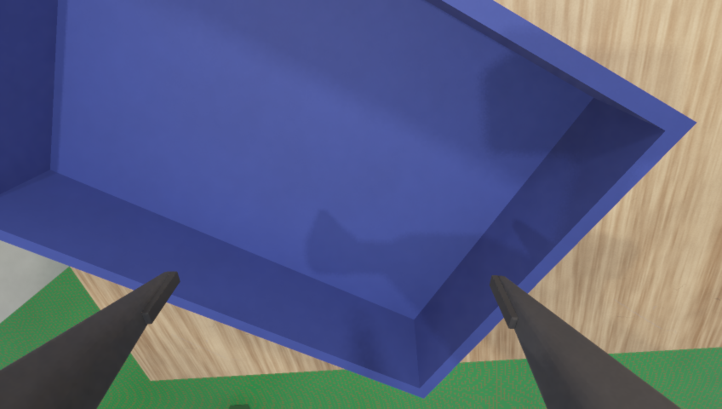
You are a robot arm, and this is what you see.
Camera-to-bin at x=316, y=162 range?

It's about 8.7 inches away.

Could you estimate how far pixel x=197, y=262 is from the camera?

The depth is 9.1 inches.

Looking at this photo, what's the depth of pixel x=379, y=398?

57.1 inches or so.

